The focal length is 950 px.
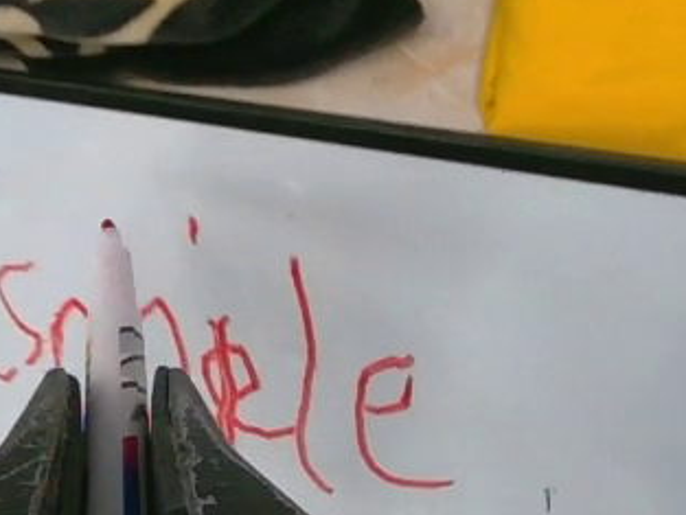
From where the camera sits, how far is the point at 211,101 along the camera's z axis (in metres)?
0.210

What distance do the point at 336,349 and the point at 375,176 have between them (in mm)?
47

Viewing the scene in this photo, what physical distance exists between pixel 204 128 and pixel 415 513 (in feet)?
0.363

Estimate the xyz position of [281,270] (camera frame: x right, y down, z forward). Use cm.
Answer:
(-1.5, 0.3, 22.3)

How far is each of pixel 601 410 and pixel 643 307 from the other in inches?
1.06

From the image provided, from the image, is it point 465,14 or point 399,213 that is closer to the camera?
point 399,213

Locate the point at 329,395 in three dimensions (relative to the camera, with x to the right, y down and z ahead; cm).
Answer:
(-0.4, 3.4, 23.6)

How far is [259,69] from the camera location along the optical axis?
44.2cm

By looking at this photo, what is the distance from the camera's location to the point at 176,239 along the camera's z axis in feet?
0.748

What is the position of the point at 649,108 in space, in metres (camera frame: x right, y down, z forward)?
(0.111, -0.056, 0.383)

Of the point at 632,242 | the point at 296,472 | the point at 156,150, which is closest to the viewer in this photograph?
the point at 632,242

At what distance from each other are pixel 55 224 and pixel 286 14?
0.233 meters

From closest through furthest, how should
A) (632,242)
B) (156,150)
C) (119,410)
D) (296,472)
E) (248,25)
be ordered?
(119,410) → (632,242) → (156,150) → (296,472) → (248,25)

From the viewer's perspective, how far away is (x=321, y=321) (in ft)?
0.743

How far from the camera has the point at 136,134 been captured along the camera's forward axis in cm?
21.8

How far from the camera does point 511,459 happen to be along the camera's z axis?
0.750ft

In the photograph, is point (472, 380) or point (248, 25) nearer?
point (472, 380)

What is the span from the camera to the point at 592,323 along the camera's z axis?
207 millimetres

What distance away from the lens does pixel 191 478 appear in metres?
0.094

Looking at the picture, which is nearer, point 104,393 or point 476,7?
point 104,393

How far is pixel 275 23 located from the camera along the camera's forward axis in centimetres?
44.0

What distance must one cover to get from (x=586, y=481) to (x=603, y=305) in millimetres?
46

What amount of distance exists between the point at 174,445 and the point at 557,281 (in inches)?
4.68
